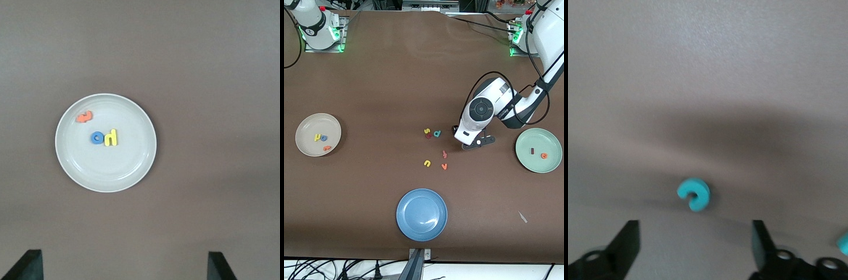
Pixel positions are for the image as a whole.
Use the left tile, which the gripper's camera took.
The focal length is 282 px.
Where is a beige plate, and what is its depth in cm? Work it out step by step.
Pixel: (130, 173)
Opposite edges: (54, 143), (157, 143)
Size in the image = 157 − 54 = 103 px
Real size ≈ 20.0 cm
Depth = focal length × real size ÷ size in the image = 282 × 20.0 ÷ 103 = 54.8 cm
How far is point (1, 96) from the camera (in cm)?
54.7
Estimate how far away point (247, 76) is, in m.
0.549
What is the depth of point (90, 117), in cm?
55.4
